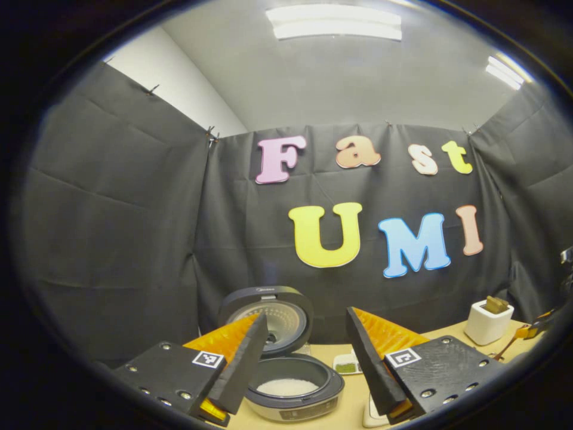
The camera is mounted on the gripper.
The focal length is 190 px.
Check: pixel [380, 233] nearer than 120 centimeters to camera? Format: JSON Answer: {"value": true}
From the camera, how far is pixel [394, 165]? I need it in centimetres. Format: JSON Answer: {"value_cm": 94.3}
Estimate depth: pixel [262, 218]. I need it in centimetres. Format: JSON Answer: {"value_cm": 101.9}
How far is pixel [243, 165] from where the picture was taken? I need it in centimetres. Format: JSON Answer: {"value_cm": 118.1}
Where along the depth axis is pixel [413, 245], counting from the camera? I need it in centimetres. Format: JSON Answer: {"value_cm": 77.5}
